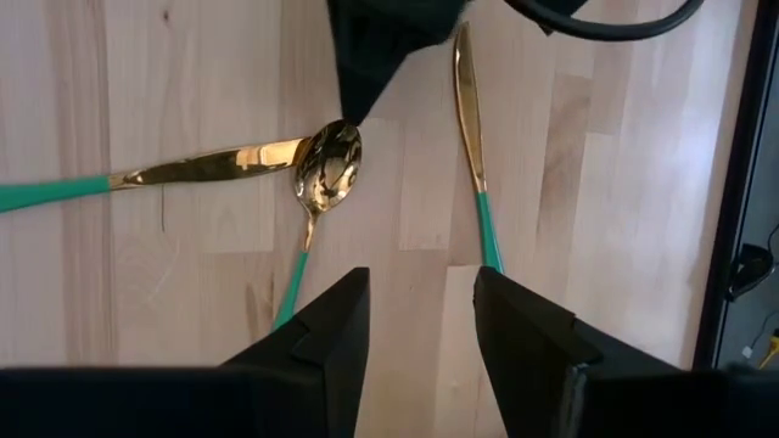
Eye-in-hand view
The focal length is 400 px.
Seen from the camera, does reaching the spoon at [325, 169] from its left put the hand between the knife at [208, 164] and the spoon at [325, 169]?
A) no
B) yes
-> B) yes
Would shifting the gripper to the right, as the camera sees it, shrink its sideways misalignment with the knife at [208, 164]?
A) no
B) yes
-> A) no
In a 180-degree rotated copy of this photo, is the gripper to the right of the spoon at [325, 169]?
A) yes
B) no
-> B) no
